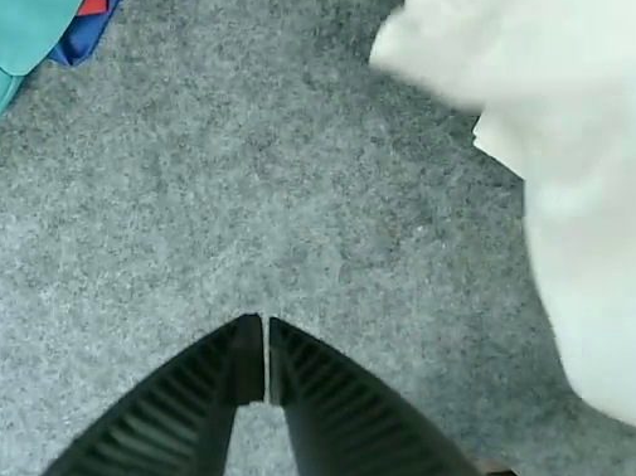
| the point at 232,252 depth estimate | 0.211 m |
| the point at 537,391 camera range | 0.234 m |
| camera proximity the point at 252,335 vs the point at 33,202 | the point at 252,335 |
